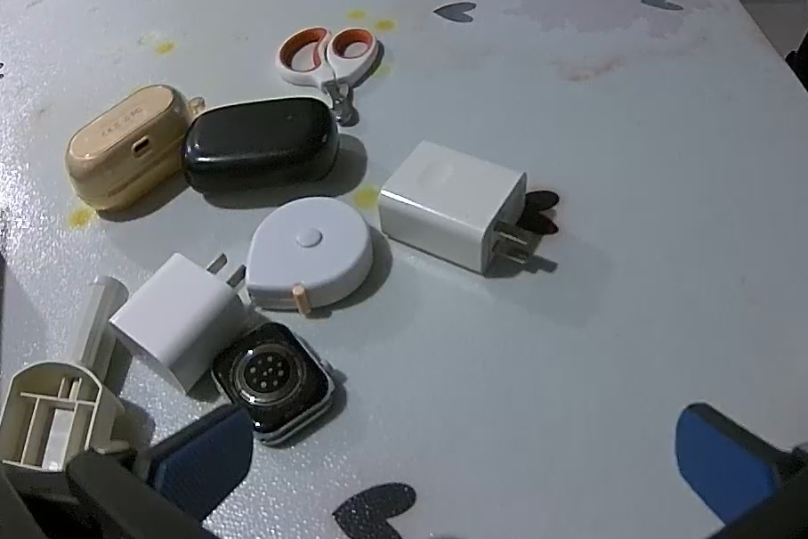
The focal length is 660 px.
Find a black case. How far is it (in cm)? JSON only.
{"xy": [261, 147], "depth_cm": 29.5}
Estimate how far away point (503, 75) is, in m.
0.38
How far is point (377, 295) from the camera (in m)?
0.28
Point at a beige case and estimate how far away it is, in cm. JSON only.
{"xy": [127, 150], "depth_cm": 29.0}
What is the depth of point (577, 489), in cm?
22.0
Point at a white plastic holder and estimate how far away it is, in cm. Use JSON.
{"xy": [52, 417], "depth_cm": 22.0}
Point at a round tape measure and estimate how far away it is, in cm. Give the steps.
Location: (310, 263)
Edge pixels: (249, 248), (373, 262)
Size in the image = √((373 − 249)² + (262 − 248)²) = 125 px
True size ≈ 5.4 cm
Distance from the camera = focal length × true size ÷ size in the image = 660 × 5.4 ÷ 125 = 28.5 cm
